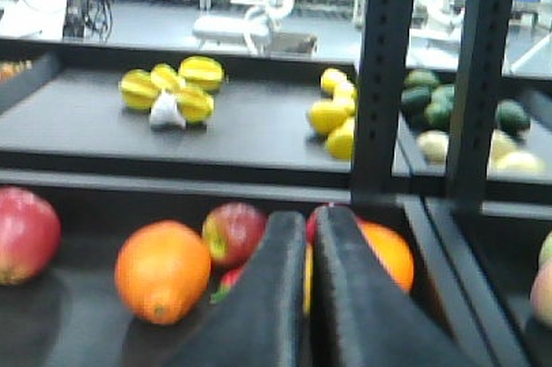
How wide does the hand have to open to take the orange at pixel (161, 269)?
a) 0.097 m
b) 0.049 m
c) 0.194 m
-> a)
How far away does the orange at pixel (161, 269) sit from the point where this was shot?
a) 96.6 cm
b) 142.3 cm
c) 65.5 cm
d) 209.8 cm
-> c)
